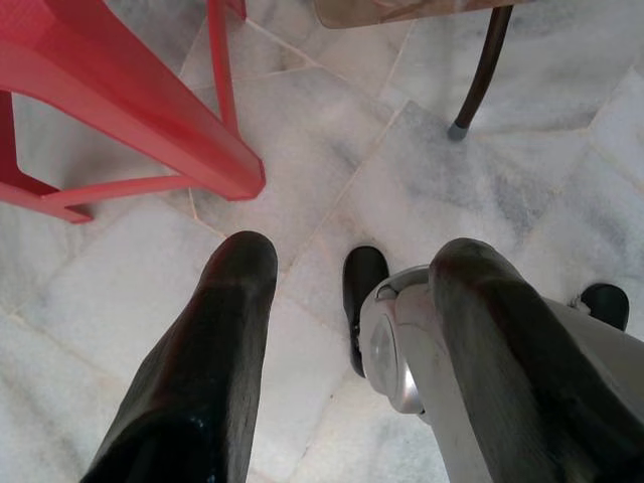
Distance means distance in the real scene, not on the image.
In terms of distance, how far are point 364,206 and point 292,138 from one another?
0.520 ft

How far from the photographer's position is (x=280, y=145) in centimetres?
64.4

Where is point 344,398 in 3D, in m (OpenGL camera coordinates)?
(0.030, -0.242, -0.627)

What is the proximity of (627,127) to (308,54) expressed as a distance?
506mm

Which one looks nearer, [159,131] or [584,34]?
[159,131]

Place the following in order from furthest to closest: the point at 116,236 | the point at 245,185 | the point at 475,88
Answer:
the point at 116,236
the point at 245,185
the point at 475,88

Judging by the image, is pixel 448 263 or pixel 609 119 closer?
pixel 448 263

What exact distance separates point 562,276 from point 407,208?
0.260 metres

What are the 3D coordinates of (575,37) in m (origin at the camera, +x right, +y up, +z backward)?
(0.388, 0.319, -0.620)

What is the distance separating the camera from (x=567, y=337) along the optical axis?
65 millimetres

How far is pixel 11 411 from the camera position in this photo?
2.172 ft

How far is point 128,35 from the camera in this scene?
331 mm

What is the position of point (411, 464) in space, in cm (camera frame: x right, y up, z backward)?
(13.2, -34.1, -61.9)

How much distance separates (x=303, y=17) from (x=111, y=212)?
17.47 inches

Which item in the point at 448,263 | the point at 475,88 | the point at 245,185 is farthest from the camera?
the point at 245,185

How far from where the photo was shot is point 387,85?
63.6cm

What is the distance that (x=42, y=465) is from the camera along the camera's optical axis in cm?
65.7

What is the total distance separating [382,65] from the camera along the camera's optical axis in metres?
0.636

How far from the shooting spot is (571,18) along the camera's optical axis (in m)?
0.621

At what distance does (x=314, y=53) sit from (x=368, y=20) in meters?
0.292

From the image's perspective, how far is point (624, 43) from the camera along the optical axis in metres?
0.615

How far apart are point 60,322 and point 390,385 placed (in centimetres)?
60.7

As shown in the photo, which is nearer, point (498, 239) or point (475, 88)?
point (475, 88)
